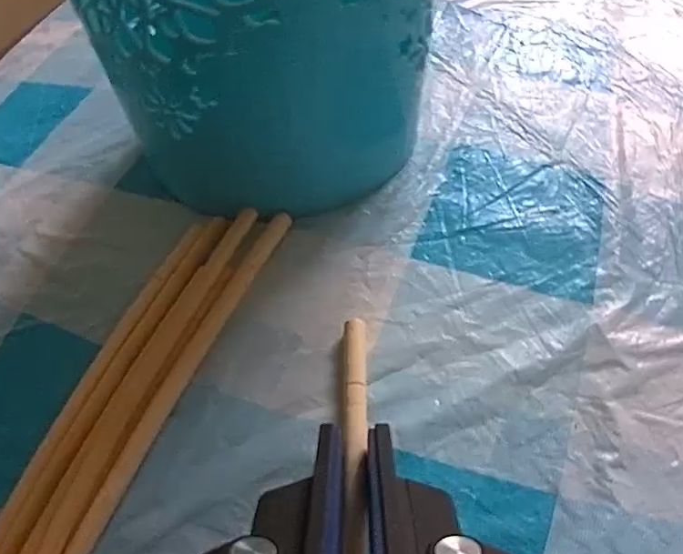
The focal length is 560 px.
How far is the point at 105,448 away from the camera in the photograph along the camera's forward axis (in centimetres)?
12.8

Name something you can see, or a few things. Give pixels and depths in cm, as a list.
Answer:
- single chopstick (354, 372): 13.8 cm

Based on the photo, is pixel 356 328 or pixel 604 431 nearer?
pixel 604 431

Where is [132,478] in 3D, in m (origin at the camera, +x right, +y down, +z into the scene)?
(-0.053, 0.050, 0.127)

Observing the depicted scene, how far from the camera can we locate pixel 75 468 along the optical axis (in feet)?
0.410

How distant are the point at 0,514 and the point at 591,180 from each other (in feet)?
0.689

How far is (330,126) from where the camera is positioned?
150mm

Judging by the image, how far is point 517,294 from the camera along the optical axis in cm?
15.4

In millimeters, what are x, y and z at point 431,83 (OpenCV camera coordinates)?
(36, -79, 217)

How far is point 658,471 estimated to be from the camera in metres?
0.117

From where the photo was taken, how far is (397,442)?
130mm

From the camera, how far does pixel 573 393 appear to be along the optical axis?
133 millimetres

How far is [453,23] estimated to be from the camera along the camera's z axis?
0.246m

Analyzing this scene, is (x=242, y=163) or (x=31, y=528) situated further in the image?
(x=242, y=163)

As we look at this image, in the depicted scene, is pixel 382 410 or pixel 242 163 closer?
pixel 382 410

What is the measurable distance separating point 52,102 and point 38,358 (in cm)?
14.5

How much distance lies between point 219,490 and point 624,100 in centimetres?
21.1

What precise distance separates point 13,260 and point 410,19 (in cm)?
15.3
